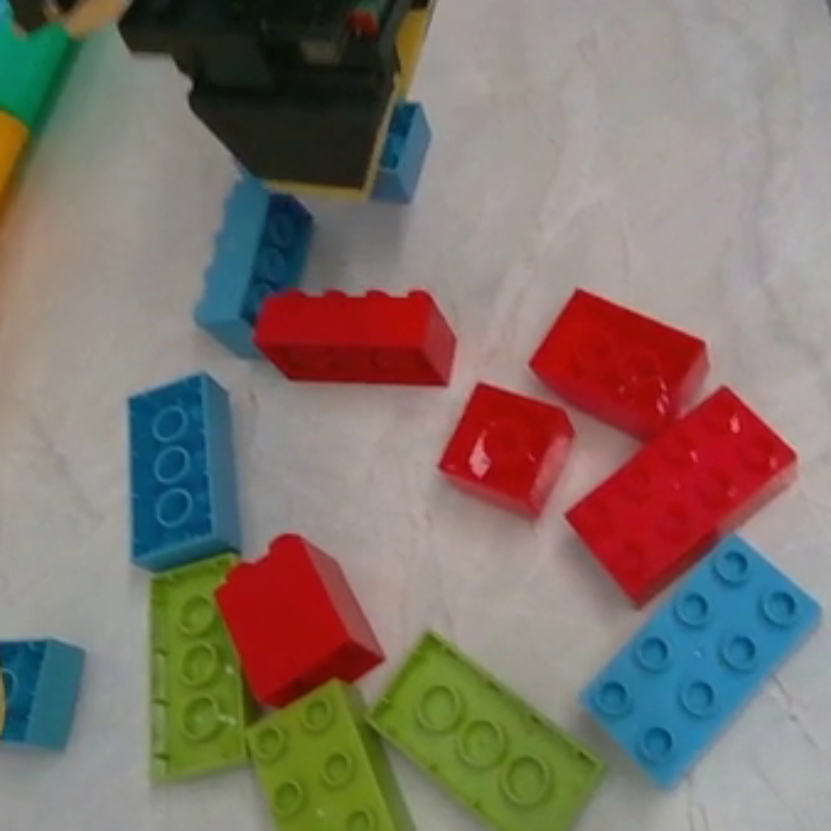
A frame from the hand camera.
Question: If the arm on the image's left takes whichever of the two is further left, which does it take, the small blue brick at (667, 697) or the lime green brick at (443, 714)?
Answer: The lime green brick.

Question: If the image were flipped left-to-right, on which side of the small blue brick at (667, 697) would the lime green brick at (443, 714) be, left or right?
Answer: Right.

